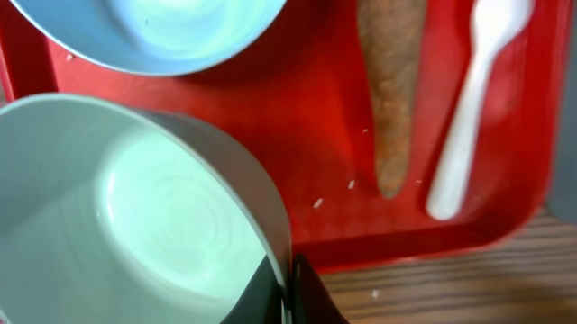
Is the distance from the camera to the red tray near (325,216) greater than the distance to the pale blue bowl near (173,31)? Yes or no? Yes.
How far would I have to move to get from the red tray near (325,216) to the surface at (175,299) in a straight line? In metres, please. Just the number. 0.095
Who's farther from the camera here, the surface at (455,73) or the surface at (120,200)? surface at (455,73)
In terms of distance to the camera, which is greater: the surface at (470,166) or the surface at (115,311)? surface at (470,166)
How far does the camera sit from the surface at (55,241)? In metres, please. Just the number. 0.120
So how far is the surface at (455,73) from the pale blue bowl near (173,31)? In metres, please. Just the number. 0.165
